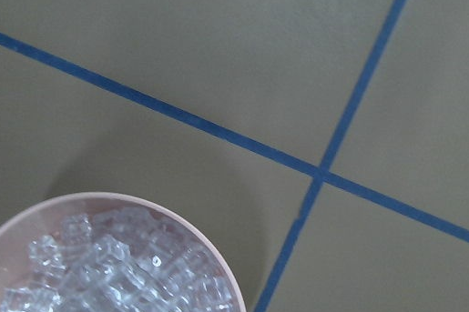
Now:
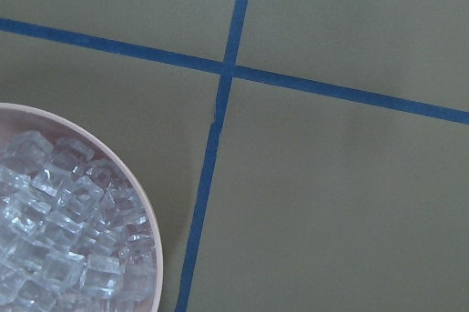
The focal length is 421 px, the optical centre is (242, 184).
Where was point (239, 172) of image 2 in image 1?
[311, 269]
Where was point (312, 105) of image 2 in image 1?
[391, 223]
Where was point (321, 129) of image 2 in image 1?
[394, 246]
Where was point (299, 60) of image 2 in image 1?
[388, 179]
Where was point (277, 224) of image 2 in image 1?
out of view
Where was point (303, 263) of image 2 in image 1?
out of view
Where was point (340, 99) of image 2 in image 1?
[418, 222]
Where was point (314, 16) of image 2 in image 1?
[411, 143]
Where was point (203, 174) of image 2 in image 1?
[277, 264]
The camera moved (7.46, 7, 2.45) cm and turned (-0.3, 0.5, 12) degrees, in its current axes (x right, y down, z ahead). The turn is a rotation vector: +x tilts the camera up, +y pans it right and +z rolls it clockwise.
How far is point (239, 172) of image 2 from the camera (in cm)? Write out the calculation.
Match in image 1: (311, 269)
Lens distortion: small
Without the rotation = (311, 269) rotated by (0.3, -0.5, -12) degrees = (323, 251)
Parallax in x = 323 - 239 = 84 px
Pixels from centre = 323 - 242 = 81 px
Depth = (focal length · move right - pixels from centre · move ahead) / parallax = (421 · 7.46 - 81 · 2.45) / 84 = (3140.66 - 198.45) / 84 = 2942.21 / 84 = 35.0 cm
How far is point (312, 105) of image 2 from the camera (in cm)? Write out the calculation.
Match in image 1: (391, 223)
Lens distortion: small
Without the rotation = (391, 223) rotated by (0.3, -0.5, -12) degrees = (391, 189)
Parallax in y = 189 - 105 = 84 px
Pixels from centre = 189 - 184 = 5 px
Depth = (focal length · move down - pixels from centre · move ahead) / parallax = (421 · 7 - 5 · 2.45) / 84 = (2947 - 12.25) / 84 = 2934.75 / 84 = 34.9 cm
